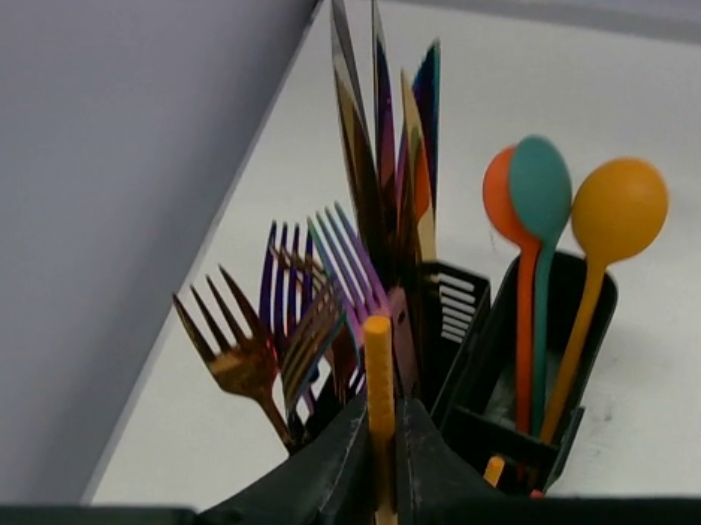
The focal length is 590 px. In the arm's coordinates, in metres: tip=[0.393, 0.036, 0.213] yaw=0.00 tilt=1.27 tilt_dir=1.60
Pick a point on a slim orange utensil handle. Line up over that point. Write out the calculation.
Slim orange utensil handle: pixel (378, 367)
Going straight down, the gripper lands at: (388, 408)
Offset right in the image ≈ 0.005 m
Offset up in the image ≈ -0.005 m (measured parallel to the ground, though from here the point appears above the landing spot)
Image right, in the arm's axes = (cos(yaw), sin(yaw)) = (cos(0.00), sin(0.00)) = (1.000, 0.000)
Image up, in the arm's axes = (-sin(yaw), cos(yaw)) = (0.000, 1.000)
Move = offset right * image right + offset up * image up = 0.005 * (1.000, 0.000) + (-0.005) * (0.000, 1.000) = (0.005, -0.005) m
New position = tip + move = (0.393, 0.036) + (0.005, -0.005) = (0.398, 0.031) m
Distance to move = sqrt(0.005^2 + (-0.005)^2) = 0.007 m
Lined up before the move (within 0.02 m)? 0.007 < 0.02, so yes
